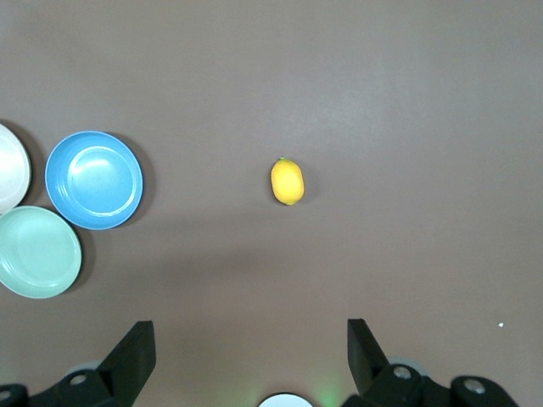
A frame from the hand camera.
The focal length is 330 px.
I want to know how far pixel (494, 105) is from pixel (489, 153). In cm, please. 9.2 centimetres
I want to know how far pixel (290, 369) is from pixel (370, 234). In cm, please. 34.3 centimetres
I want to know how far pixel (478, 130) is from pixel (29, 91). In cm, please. 89.4 centimetres
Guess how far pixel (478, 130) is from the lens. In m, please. 0.630 metres
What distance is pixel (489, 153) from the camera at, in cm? 63.5 centimetres
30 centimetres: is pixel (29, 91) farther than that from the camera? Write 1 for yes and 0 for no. 1
